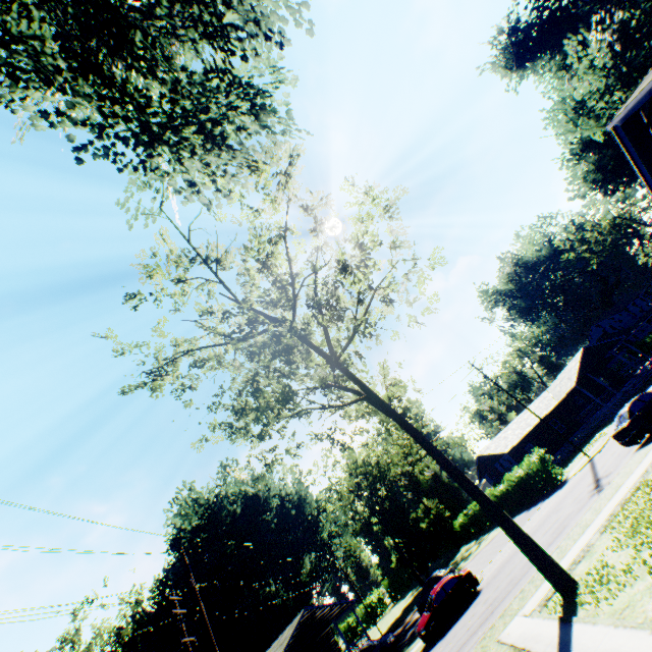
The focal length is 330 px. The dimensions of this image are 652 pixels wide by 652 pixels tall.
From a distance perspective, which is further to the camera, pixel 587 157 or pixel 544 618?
pixel 587 157

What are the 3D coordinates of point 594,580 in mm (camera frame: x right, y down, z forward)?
(8222, 7785, 9984)

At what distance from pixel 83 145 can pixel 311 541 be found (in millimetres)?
67420

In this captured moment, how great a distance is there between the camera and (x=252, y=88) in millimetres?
16750

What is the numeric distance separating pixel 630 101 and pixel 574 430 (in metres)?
44.5

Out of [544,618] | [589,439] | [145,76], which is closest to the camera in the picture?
[544,618]

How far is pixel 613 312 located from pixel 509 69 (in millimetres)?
63164

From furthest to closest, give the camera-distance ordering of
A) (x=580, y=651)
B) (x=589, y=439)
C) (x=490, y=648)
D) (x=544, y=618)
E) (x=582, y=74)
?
(x=589, y=439), (x=582, y=74), (x=490, y=648), (x=544, y=618), (x=580, y=651)

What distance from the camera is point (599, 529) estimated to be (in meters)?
12.7

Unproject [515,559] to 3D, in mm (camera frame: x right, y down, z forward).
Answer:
(11228, 13817, 19266)

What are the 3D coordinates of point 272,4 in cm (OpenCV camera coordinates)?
(-217, -1303, 1322)

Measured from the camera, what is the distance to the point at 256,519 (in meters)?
51.1

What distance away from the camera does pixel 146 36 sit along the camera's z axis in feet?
44.0

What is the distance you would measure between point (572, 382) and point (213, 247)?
42.5m

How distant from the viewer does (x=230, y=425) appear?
611 inches

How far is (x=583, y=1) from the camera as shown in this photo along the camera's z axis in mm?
16047

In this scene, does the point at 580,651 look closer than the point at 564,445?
Yes

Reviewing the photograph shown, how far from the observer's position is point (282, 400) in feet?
60.7

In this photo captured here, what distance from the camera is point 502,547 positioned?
25.5 metres

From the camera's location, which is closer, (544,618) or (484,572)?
(544,618)

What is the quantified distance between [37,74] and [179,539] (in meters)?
61.1

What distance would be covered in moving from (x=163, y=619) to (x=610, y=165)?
211 ft

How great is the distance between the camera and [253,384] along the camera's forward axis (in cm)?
1653
